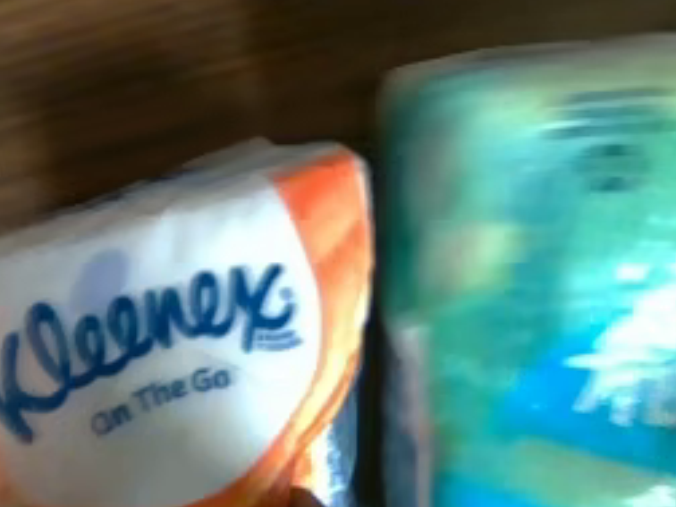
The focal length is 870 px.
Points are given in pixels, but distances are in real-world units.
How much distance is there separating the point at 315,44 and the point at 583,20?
32mm

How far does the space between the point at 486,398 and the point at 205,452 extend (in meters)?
0.031

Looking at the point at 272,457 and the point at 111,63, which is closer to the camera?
the point at 272,457

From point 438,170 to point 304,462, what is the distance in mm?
32

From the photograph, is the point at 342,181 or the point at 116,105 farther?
the point at 116,105

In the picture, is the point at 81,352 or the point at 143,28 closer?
the point at 81,352

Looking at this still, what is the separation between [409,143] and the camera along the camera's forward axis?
0.095 metres

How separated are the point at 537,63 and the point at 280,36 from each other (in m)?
0.031

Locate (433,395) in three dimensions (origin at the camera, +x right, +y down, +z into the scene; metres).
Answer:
(0.009, 0.015, 0.095)

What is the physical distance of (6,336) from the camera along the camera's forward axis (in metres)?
0.075

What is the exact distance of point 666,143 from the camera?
9.0 cm

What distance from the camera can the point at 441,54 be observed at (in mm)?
111

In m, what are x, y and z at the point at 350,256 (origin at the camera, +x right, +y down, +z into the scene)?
(0.001, 0.000, 0.086)

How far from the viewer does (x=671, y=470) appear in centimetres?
9.6

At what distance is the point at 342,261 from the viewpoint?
0.085 m

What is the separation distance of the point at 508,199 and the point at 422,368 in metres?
0.019

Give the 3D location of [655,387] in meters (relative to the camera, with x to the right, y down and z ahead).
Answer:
(0.031, 0.013, 0.094)

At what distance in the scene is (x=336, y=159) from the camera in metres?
0.087

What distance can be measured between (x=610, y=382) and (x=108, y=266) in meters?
0.051

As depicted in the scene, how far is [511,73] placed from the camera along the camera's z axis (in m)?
0.092

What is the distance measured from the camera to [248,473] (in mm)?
80
